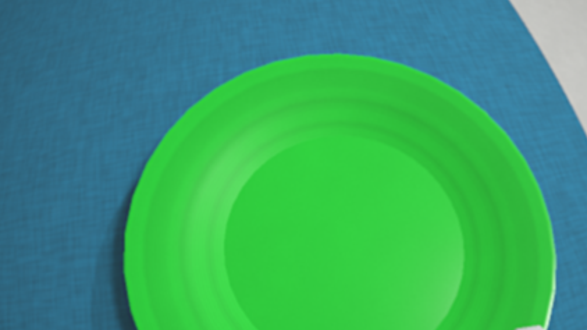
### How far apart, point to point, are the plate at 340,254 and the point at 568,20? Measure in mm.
My estimate is 1665 millimeters.

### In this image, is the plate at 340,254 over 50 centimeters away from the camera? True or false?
false

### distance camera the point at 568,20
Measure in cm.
The depth is 131.2 centimeters.

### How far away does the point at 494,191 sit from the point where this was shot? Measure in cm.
Somewhere near 21.3 centimeters.

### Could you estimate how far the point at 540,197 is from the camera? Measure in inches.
7.9 inches.

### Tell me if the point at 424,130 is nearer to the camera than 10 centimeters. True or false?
false

